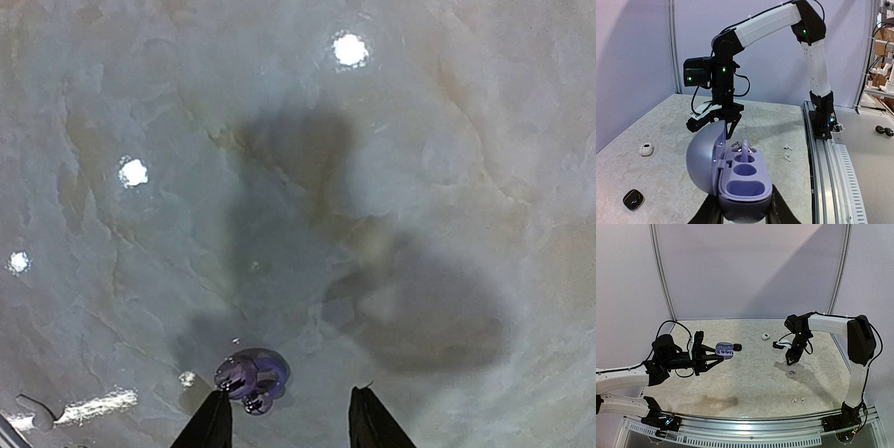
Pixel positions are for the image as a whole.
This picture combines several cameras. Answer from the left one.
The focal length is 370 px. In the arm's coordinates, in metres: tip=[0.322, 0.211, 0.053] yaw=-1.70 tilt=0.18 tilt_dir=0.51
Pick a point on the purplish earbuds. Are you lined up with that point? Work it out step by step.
Purplish earbuds: at (252, 375)
Where the gripper would land: (301, 322)
Gap right in the picture ≈ -0.019 m
Gap up in the picture ≈ -0.022 m
Picture right, in the arm's axes = (cos(yaw), sin(yaw)) = (cos(-1.70), sin(-1.70)) = (-0.129, -0.992)
Picture up, in the arm's axes = (-sin(yaw), cos(yaw)) = (0.992, -0.129)
Move = gap right × picture right + gap up × picture up = -0.019 × (-0.129, -0.992) + (-0.022) × (0.992, -0.129) = (-0.019, 0.022) m
New position = tip + move = (0.322, 0.211) + (-0.019, 0.022) = (0.303, 0.233) m
Length of the move = √((-0.019)² + 0.022²) = 0.029 m
Lined up (within 0.02 m)? 0.029 ≥ 0.02, so no
